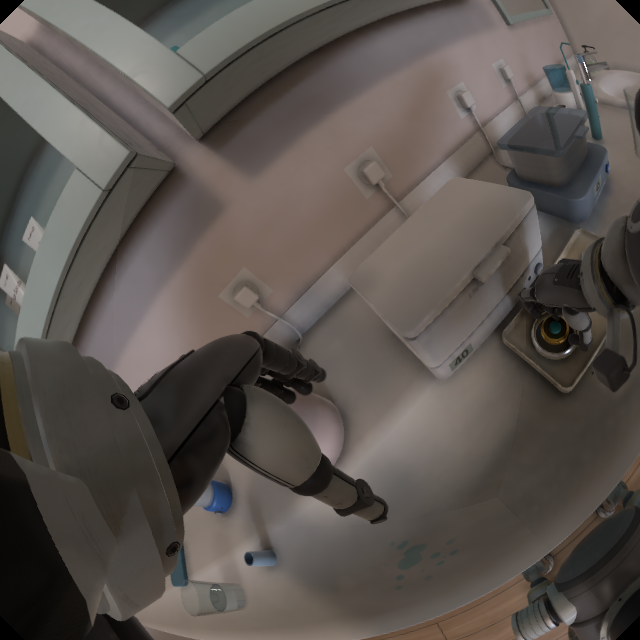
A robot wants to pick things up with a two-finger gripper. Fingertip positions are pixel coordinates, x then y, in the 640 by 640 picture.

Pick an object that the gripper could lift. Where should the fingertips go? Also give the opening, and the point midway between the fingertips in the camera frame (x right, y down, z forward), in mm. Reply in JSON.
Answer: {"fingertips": [[259, 540], [274, 575]], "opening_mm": 70, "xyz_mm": [-84, 376, 289]}

